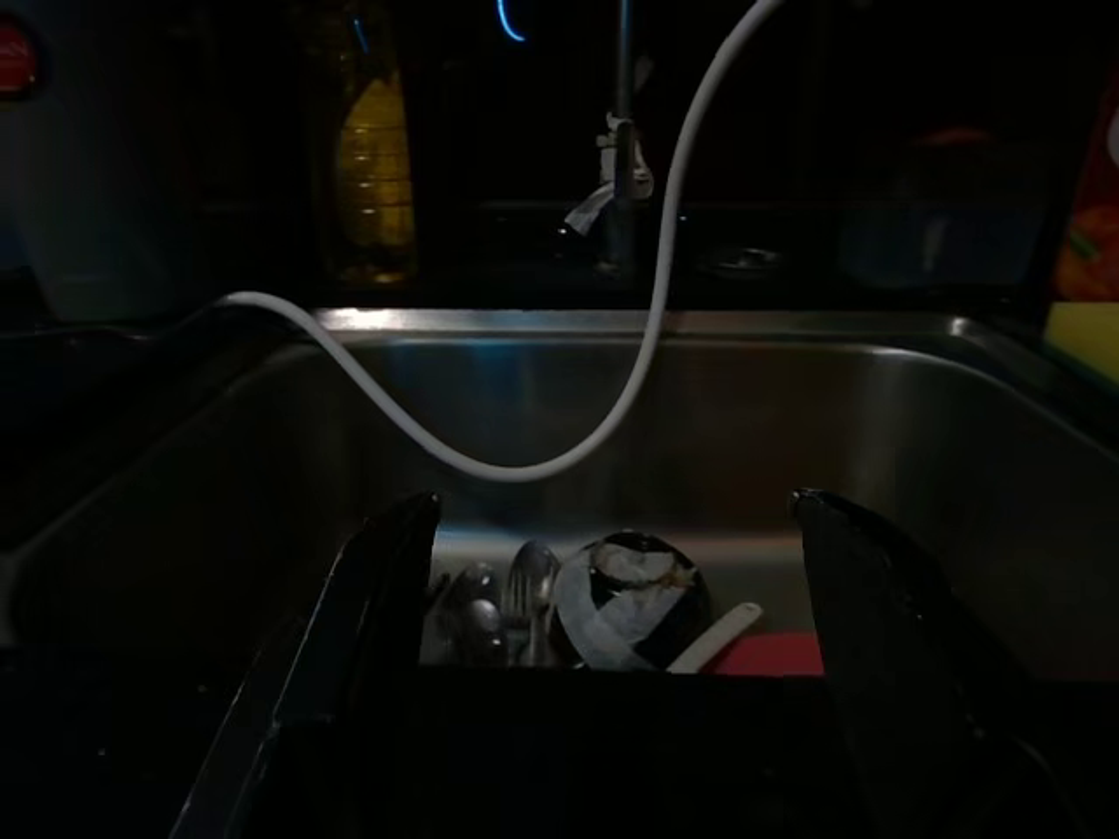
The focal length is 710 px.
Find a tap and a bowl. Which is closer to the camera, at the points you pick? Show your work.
Tap: at (612, 158), depth ≈ 53.1 cm
Bowl: at (637, 595), depth ≈ 47.8 cm
Depths: 47.8 < 53.1
Closer: bowl
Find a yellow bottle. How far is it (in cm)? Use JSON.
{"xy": [376, 158], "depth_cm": 54.8}
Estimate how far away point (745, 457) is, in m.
0.562
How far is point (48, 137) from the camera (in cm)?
40.5
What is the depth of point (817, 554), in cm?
10.5
